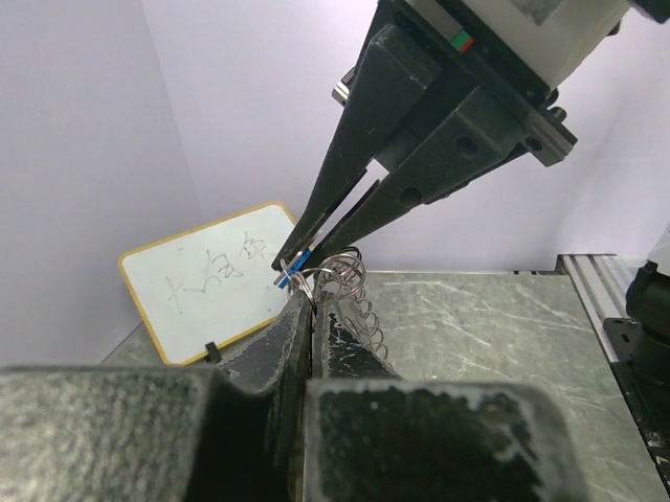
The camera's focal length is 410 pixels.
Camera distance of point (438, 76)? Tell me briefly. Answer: The depth is 0.128 m.
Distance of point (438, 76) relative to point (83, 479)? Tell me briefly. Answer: roughly 0.133 m
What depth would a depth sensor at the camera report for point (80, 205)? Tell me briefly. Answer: Roughly 0.615 m from the viewpoint.
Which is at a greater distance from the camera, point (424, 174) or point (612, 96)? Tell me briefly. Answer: Point (612, 96), I'd say.
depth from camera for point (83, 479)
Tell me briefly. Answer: Roughly 0.030 m.
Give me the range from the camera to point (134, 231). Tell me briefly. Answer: Approximately 0.717 m.
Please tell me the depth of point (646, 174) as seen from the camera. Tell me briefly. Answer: The depth is 0.640 m.
